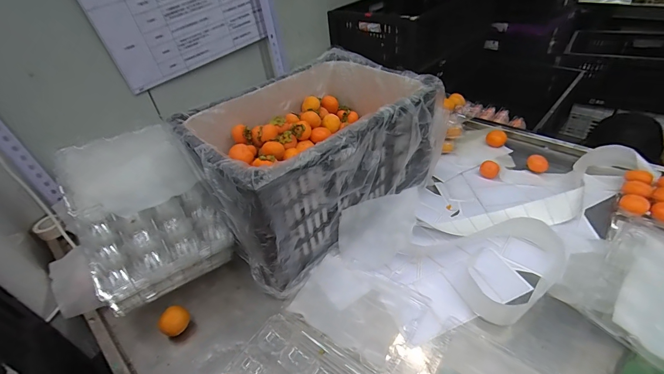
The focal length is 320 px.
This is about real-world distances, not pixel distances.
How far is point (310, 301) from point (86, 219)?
444 mm

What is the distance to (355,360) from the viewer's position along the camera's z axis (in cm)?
51.7

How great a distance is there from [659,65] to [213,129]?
6.152 ft

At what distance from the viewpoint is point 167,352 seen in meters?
0.569

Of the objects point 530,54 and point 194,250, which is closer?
point 194,250

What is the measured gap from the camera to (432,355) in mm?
525

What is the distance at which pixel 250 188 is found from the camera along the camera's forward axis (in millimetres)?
471

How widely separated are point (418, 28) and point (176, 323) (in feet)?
3.684

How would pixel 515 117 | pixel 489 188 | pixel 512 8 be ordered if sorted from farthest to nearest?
pixel 512 8
pixel 515 117
pixel 489 188

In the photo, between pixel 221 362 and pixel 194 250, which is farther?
pixel 194 250

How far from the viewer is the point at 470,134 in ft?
3.327

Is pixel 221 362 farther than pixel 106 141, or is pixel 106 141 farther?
pixel 106 141

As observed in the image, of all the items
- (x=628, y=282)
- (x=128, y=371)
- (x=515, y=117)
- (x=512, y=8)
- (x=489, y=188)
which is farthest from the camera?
(x=512, y=8)

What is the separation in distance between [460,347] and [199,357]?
1.466ft

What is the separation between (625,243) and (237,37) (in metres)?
1.102

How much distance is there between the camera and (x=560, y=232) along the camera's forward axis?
0.697m

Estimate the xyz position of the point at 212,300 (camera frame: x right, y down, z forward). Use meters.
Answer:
(-0.241, 0.228, 0.647)

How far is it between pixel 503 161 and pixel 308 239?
628 millimetres

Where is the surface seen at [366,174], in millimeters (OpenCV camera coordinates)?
(68, -25, 638)

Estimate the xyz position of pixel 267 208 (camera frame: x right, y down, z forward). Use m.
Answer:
(-0.100, 0.033, 0.498)

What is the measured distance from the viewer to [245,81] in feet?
3.849

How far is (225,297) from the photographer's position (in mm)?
650

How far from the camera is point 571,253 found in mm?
653
